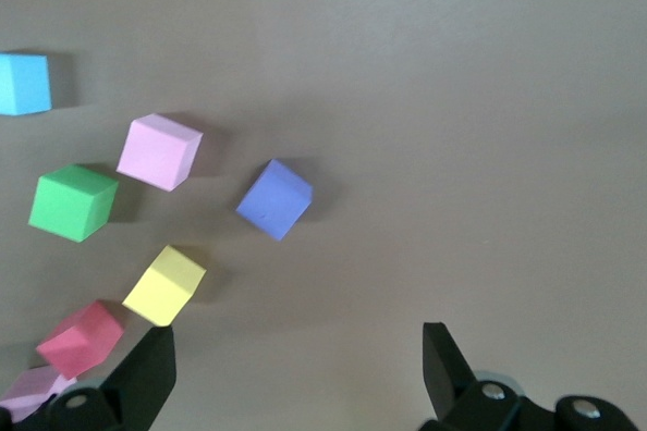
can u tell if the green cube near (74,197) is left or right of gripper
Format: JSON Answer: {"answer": "left"}
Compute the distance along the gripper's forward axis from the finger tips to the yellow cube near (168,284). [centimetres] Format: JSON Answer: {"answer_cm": 31.6}
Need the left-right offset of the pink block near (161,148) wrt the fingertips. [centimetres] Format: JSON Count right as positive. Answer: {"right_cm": -16.2}
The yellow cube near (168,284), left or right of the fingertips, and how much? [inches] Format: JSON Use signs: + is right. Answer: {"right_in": -6.7}
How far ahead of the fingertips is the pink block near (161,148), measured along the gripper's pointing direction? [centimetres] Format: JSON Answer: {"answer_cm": 29.3}
